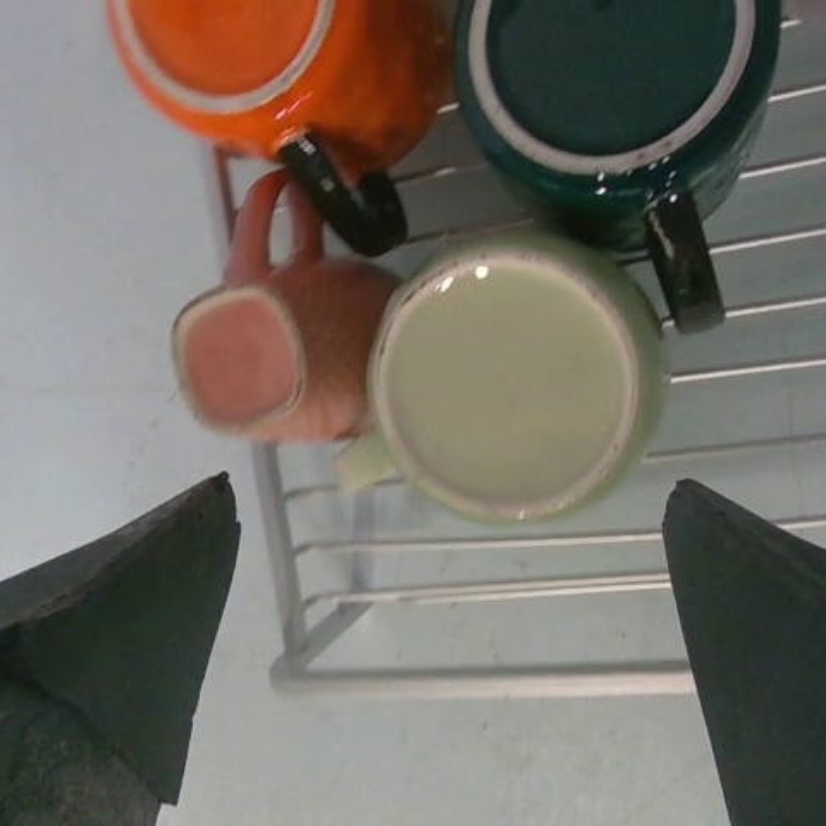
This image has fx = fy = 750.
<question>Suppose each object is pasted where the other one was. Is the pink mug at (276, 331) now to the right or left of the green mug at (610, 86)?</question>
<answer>Right.</answer>
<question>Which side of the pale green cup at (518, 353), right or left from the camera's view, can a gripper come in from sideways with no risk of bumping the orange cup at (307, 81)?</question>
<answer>Right.</answer>
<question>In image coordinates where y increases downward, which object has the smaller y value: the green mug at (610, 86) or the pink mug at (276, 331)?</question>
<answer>The green mug.</answer>
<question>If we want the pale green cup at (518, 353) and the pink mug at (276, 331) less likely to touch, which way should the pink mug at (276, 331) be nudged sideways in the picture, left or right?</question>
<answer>Left.</answer>
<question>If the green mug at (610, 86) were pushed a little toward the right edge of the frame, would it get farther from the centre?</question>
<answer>Yes.</answer>
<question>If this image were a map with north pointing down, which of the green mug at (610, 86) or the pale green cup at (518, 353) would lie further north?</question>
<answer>The pale green cup.</answer>
